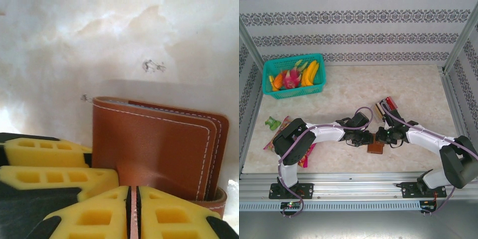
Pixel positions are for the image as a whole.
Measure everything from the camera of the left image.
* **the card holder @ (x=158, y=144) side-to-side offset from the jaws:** 1.2 centimeters to the right
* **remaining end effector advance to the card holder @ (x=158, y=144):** 1.7 centimeters
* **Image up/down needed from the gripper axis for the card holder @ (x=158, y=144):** up
